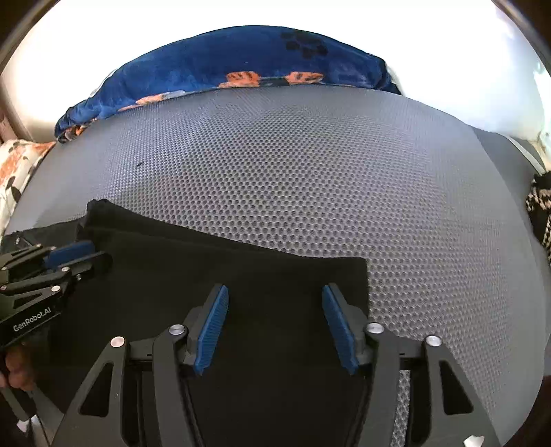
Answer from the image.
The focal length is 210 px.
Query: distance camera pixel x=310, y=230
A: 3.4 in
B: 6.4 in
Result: B
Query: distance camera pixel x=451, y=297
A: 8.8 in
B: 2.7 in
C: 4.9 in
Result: C
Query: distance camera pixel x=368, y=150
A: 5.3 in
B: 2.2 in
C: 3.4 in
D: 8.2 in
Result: D
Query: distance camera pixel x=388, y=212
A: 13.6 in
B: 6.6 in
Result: B
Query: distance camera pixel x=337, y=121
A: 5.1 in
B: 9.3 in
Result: B
